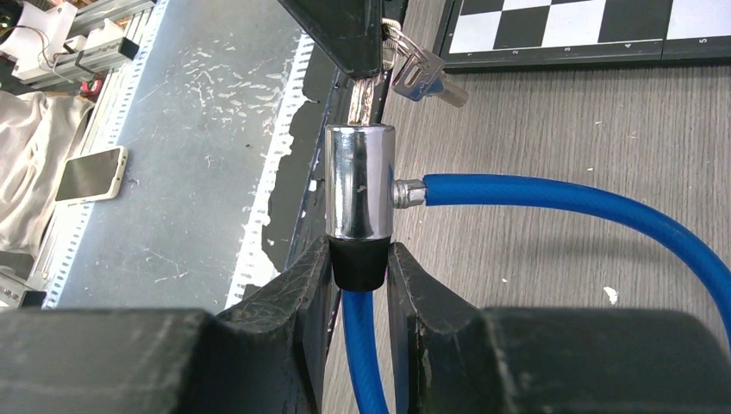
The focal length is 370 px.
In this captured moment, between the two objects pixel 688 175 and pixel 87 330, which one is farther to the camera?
pixel 688 175

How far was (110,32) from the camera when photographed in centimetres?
69.8

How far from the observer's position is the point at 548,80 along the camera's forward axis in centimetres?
28.2

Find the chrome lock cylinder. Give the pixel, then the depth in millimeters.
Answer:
[362,181], 124 millimeters

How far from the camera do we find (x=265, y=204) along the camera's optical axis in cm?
38.5

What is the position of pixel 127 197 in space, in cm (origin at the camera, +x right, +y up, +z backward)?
(-33.7, 1.6, -51.8)

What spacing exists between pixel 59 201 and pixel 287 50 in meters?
0.462

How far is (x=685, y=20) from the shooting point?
0.755ft

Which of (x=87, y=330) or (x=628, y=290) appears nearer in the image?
(x=87, y=330)

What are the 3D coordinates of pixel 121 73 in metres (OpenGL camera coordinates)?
(-0.424, 0.231, -0.634)

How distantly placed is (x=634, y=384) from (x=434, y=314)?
0.047 m

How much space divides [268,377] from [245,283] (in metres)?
0.334

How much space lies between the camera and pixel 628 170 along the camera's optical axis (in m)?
0.241

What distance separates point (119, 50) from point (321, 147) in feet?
1.583

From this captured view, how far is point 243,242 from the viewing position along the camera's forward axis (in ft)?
1.260

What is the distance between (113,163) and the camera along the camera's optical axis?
1.773 feet

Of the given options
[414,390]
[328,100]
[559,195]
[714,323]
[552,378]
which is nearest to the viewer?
[552,378]

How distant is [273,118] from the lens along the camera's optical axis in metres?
0.415
